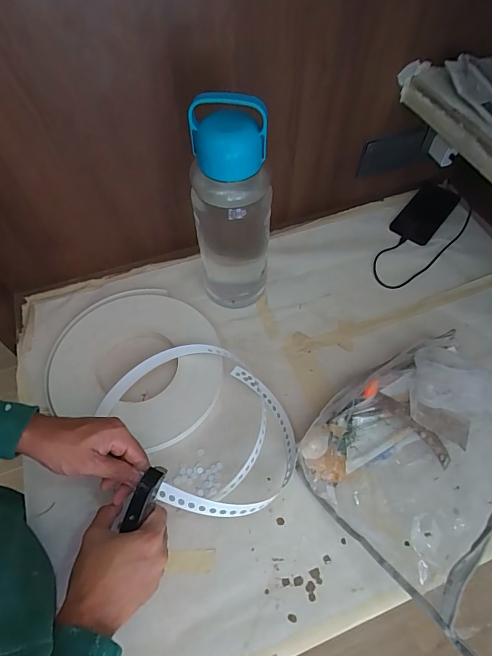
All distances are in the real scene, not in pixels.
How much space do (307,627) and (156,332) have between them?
1.428 feet

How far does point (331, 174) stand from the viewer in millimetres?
694

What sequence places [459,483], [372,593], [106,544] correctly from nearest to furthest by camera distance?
[106,544]
[372,593]
[459,483]

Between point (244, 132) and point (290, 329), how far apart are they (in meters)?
0.310

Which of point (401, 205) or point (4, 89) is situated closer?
point (4, 89)

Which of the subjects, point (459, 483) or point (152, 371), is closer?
point (459, 483)

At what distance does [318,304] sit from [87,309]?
386 millimetres

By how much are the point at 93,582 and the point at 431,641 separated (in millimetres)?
1101

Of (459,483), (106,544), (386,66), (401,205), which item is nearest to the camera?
(106,544)

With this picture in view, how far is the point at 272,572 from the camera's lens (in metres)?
0.463

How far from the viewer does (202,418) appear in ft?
1.821

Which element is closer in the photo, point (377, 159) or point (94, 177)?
point (94, 177)

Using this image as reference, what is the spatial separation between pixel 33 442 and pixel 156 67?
0.434 metres

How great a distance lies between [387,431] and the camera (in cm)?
51.5

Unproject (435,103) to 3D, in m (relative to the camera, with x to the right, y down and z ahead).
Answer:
(0.270, -0.319, 0.549)

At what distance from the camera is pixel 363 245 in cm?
70.8

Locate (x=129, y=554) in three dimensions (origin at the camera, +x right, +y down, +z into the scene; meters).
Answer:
(-0.116, 0.226, 0.385)

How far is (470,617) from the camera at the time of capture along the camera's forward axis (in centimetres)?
37.6

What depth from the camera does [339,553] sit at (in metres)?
0.471

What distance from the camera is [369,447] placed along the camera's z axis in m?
0.505

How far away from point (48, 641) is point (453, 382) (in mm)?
493

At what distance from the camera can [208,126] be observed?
432mm

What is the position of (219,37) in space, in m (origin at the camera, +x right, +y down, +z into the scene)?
(-0.031, -0.330, 0.440)
